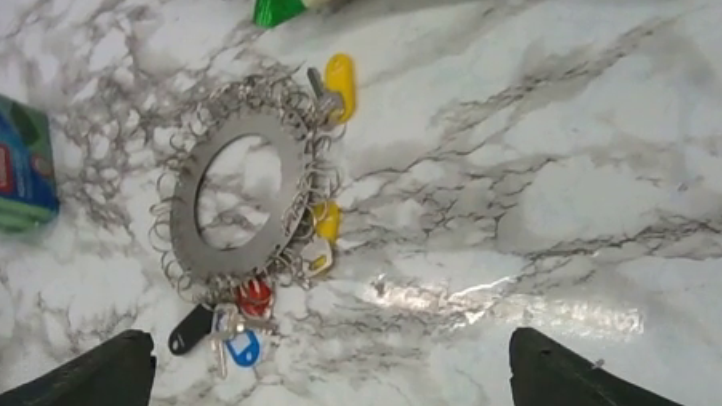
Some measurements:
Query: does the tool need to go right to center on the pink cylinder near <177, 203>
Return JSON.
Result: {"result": null}
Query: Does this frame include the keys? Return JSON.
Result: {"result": true}
